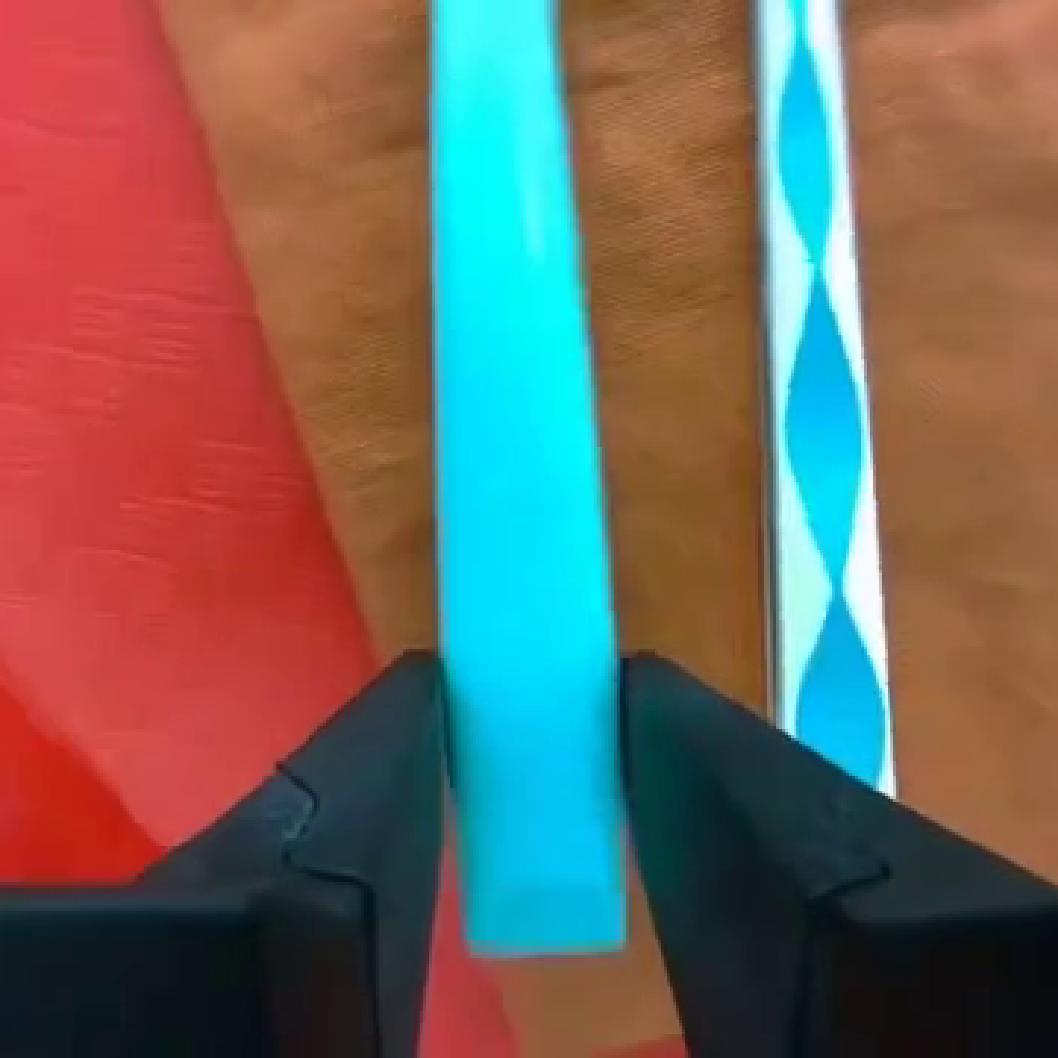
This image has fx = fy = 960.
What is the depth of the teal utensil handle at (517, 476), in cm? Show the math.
True size ≈ 1.7 cm
Edge pixels: (435, 482), (600, 470)
Size in the image = √((600 - 435)² + (482 - 470)²) = 165 px
Depth = focal length · true size / size in the image = 960 · 1.7 / 165 = 9.9 cm
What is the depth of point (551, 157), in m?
0.097
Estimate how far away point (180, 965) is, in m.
0.034
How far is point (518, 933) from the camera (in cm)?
10.0
